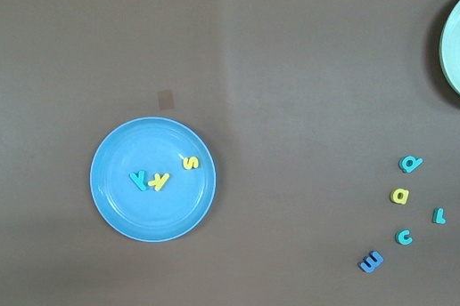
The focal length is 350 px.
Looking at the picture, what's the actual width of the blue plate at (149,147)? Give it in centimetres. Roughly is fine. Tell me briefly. The span of the blue plate at (149,147) from edge to edge is 20 cm.
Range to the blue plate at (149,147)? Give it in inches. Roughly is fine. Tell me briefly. From the viewpoint of this photo, the blue plate at (149,147) is 22 in away.
